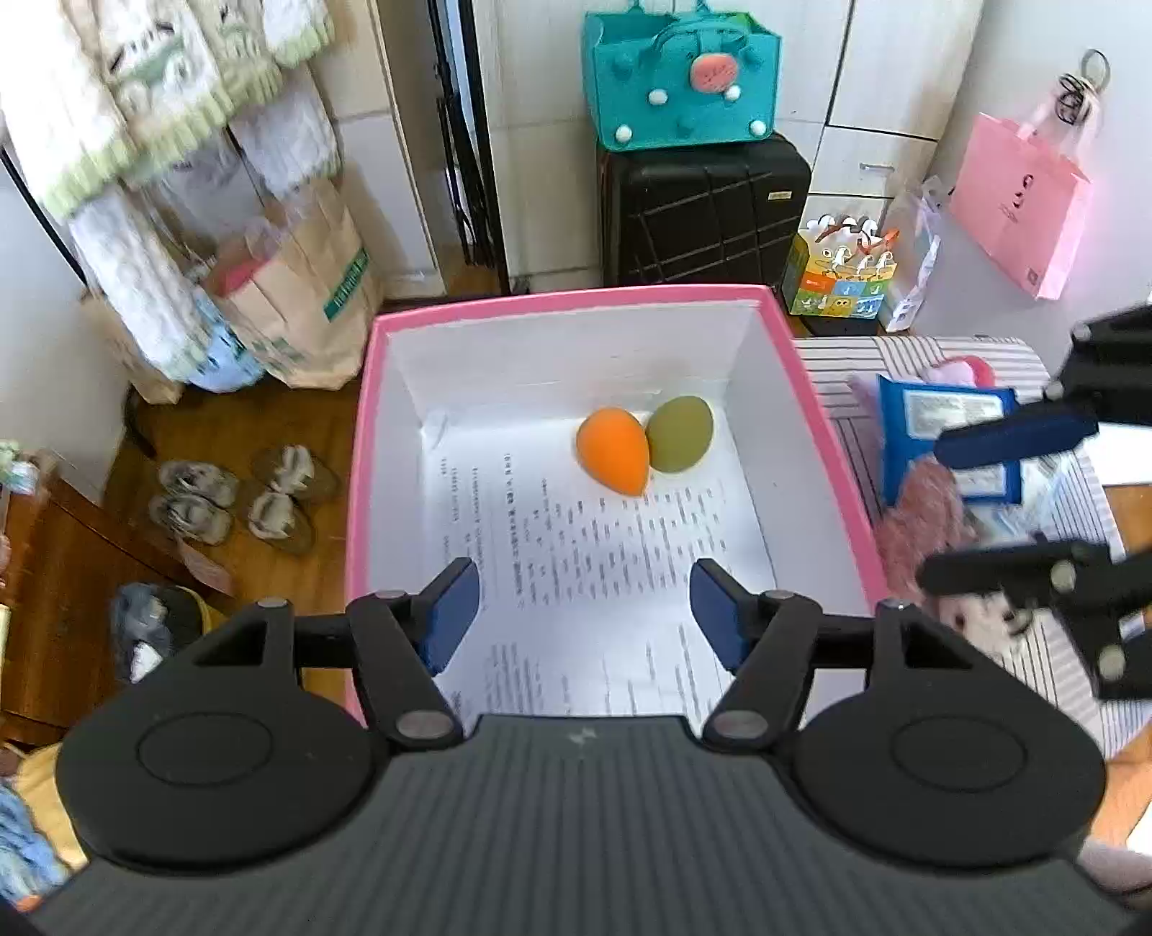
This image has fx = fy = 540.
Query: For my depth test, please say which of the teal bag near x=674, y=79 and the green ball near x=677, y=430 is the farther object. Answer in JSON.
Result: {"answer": "teal bag"}
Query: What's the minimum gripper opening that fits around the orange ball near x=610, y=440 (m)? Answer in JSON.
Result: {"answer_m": 0.041}
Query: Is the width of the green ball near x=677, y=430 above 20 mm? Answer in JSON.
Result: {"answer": true}
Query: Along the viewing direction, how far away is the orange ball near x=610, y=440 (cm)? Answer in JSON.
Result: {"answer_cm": 29.9}
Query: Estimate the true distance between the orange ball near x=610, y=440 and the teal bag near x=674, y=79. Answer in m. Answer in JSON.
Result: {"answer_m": 0.646}
